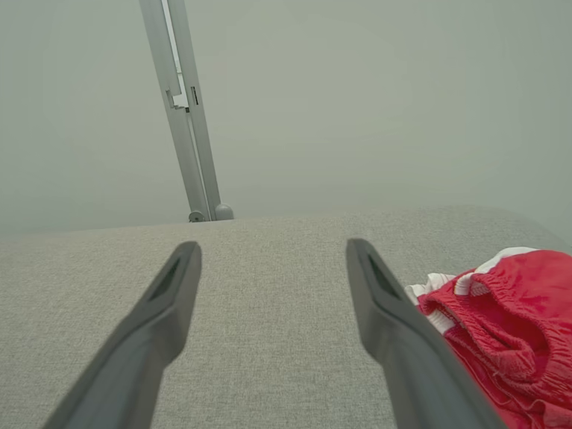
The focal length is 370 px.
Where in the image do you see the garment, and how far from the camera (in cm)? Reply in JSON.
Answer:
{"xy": [558, 350], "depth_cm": 22.6}

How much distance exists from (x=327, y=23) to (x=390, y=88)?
0.554 feet

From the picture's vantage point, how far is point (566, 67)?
2.300ft

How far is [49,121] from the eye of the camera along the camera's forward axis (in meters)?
0.732

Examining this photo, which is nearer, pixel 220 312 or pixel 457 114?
pixel 220 312

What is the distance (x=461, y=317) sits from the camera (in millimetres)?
269

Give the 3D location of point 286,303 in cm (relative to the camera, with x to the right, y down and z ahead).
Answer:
(0.0, 8.3, 34.1)

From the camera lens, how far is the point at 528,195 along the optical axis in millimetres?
825

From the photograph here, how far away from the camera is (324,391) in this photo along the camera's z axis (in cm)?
26.0

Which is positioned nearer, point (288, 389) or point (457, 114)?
point (288, 389)

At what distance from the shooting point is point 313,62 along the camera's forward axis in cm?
69.8

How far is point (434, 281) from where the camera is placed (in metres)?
0.323

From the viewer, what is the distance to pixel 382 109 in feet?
2.425

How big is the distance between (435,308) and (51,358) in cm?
32.3

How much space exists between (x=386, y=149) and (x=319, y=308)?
526 mm

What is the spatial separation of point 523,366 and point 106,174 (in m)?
0.801

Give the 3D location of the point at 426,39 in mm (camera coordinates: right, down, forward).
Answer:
(252, -315, 681)
